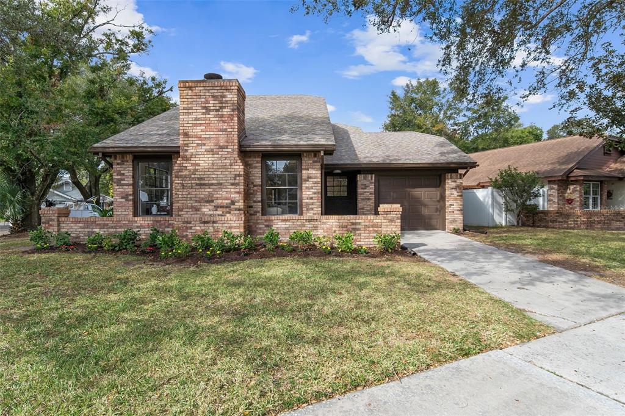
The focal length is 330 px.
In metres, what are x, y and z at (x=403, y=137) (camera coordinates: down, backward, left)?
(-3.32, -15.36, -4.26)

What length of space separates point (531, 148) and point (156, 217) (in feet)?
72.8

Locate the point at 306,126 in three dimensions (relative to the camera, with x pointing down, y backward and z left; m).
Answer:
(-2.65, -10.61, 0.19)

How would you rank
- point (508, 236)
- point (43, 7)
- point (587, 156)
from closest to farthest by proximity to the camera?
point (508, 236) → point (43, 7) → point (587, 156)

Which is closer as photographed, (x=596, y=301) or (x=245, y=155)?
(x=596, y=301)

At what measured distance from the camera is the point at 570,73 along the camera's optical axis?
9773mm

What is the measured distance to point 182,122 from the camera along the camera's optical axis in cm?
841

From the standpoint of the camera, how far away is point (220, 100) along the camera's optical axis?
8438mm

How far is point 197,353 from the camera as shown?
295 centimetres

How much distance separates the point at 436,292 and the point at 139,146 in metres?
8.62

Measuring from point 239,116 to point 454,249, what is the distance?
684 cm

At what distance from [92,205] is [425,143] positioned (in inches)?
608

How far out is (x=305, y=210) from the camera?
30.9ft

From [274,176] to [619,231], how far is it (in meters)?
14.9

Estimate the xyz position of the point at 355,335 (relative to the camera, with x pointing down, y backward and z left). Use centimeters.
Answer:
(130, -332, -44)

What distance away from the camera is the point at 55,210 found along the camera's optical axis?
8984mm

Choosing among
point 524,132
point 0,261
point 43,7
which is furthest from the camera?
point 524,132

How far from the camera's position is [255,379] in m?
2.55

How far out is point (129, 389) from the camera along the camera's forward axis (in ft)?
7.98

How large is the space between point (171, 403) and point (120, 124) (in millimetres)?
14797

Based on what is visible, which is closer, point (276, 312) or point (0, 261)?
point (276, 312)

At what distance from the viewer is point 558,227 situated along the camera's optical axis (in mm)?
14984
